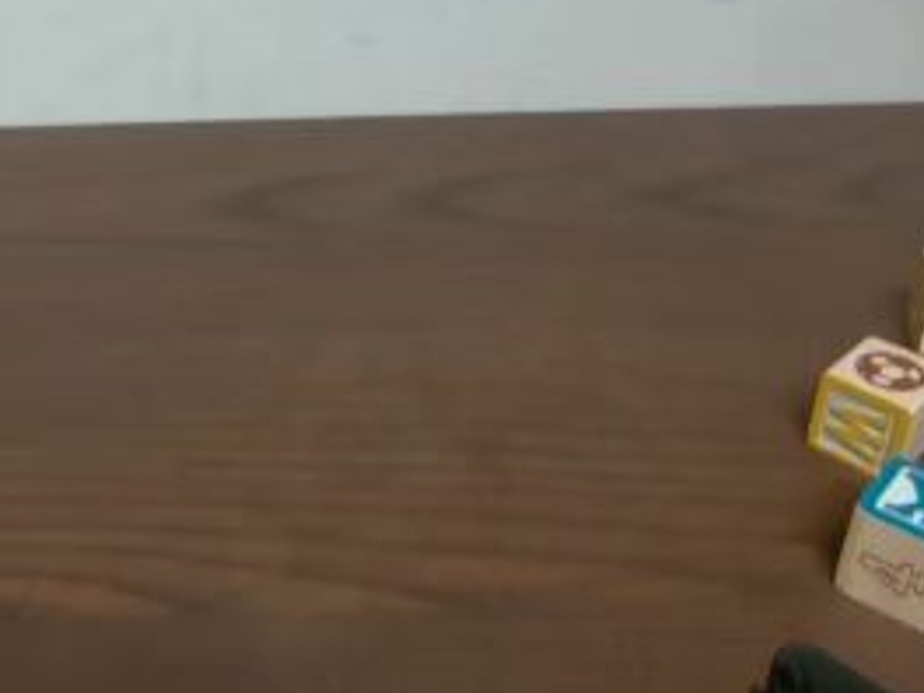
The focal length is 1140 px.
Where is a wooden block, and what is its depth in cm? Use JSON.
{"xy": [880, 397], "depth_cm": 34.5}
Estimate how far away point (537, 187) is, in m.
0.53
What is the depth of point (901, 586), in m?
0.30
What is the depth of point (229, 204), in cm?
53.0
